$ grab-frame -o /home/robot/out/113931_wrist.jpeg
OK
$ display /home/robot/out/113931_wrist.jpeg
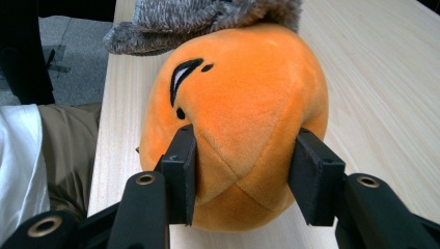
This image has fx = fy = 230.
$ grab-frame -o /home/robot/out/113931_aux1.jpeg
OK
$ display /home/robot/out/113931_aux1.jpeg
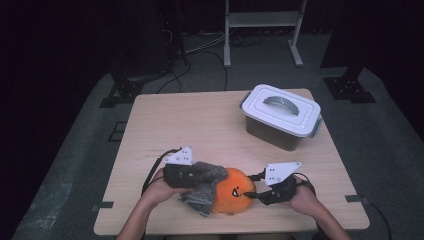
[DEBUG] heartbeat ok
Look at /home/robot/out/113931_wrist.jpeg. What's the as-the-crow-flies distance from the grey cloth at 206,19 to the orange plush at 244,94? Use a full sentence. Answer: distance from the grey cloth at 206,19 to the orange plush at 244,94 is roughly 80 millimetres
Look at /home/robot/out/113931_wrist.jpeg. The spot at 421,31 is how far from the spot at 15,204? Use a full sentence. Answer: A straight line from the spot at 15,204 to the spot at 421,31 would be 631 millimetres long.
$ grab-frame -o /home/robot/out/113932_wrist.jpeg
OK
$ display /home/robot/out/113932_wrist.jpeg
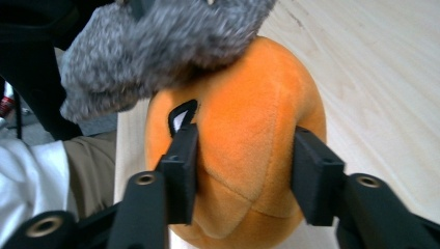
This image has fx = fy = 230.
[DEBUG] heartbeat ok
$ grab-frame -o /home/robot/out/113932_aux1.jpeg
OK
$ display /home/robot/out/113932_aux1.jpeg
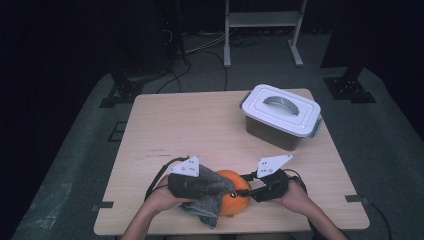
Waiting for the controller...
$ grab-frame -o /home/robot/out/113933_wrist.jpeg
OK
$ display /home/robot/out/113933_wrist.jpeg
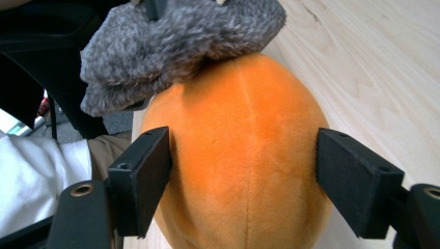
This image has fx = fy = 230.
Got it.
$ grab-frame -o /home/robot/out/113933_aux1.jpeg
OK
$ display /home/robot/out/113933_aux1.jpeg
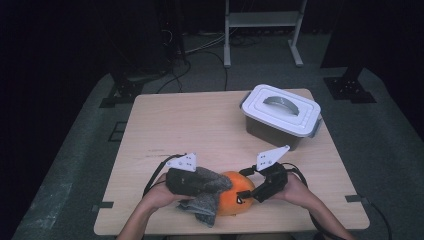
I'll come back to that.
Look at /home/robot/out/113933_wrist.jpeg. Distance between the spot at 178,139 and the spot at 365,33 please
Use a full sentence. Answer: The spot at 178,139 and the spot at 365,33 are 307 millimetres apart.
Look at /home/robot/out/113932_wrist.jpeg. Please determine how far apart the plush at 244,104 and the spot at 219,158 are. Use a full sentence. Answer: Going straight from the plush at 244,104 to the spot at 219,158 covers 30 millimetres.
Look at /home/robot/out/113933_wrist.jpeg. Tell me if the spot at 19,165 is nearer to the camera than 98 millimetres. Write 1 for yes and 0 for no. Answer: 0
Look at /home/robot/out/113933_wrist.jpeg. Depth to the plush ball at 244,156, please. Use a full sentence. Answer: From where the picture was taken, the plush ball at 244,156 is about 81 millimetres away.
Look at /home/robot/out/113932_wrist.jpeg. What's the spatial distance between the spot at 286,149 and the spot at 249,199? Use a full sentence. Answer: The spot at 249,199 lies at a distance from the spot at 286,149 of about 23 millimetres.
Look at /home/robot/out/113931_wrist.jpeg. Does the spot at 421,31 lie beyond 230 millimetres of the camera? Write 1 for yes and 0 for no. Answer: 1
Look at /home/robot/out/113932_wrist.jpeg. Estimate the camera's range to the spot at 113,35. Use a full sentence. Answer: The spot at 113,35 lies at roughly 115 millimetres from the camera.
